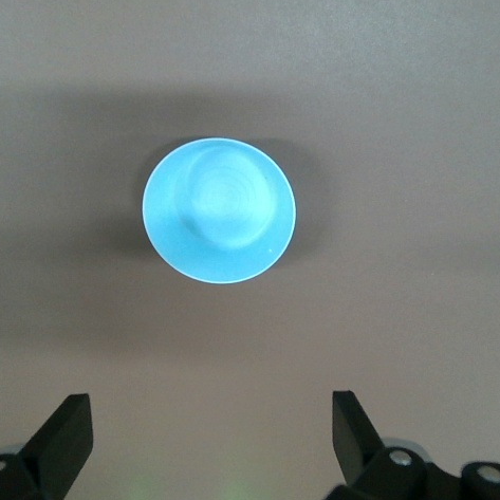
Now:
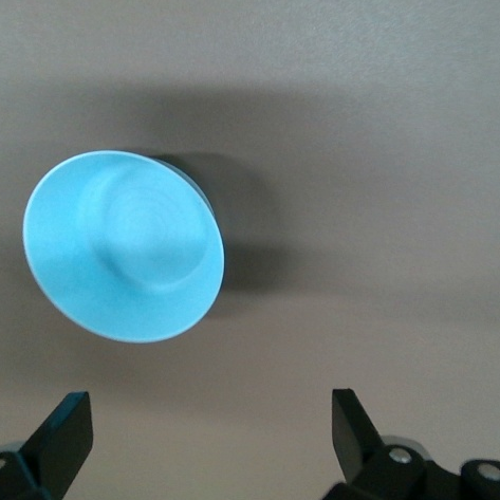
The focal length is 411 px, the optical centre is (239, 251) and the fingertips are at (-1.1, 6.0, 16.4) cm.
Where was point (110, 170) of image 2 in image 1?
[198, 154]
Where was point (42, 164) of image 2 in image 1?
[130, 152]
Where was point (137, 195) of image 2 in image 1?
[218, 172]
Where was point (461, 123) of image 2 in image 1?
[460, 109]
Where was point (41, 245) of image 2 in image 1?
[151, 212]
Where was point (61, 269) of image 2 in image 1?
[162, 229]
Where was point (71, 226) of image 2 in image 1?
[166, 198]
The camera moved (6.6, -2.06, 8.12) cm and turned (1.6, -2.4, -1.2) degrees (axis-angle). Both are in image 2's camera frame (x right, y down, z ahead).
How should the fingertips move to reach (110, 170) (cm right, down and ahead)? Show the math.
Match in image 1: (198, 154)
Lens distortion: small
Corrected for the turn = (198, 154) rotated by (-1.6, 2.4, 1.2) degrees = (217, 166)
Shift in x = 217 - 110 = 107 px
Pixels from centre = 217 - 239 = -22 px
Depth = (focal length * move right - pixels from centre * move ahead) / shift = (411 * 6.6 - (-22) * 8.12) / 107 = (2712.6 - (-178.64)) / 107 = 2891.24 / 107 = 27.0 cm
Right of the camera = (x - centre x) * depth / focal length = (110 - 239) * 27.0 / 411 = -8.5 cm
Down from the camera = (y - centre y) * depth / focal length = (170 - 251) * 27.0 / 411 = -5.3 cm
From the fingertips = (right, down, depth) - fingertips = (-8.5, -5.3, 27.0) - (-1.1, 6.0, 16.4) = (-7.4, -11.3, 10.6) cm
If I closed now, would that point be between the fingertips? no
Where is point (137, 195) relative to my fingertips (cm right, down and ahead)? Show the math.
Match in image 1: (218, 172)
Lens distortion: small
Corrected for the turn = (218, 172) rotated by (-1.6, 2.4, 1.2) degrees = (237, 184)
Shift in x = 237 - 137 = 100 px
Pixels from centre = 237 - 239 = -2 px
Depth = (focal length * move right - pixels from centre * move ahead) / shift = (411 * 6.6 - (-2) * 8.12) / 100 = (2712.6 - (-16.24)) / 100 = 2728.84 / 100 = 27.3 cm
Right of the camera = (x - centre x) * depth / focal length = (137 - 239) * 27.3 / 411 = -6.8 cm
Down from the camera = (y - centre y) * depth / focal length = (195 - 251) * 27.3 / 411 = -3.7 cm
From the fingertips = (right, down, depth) - fingertips = (-6.8, -3.7, 27.3) - (-1.1, 6.0, 16.4) = (-5.7, -9.7, 10.9) cm
If I closed now, would that point be between the fingertips? no
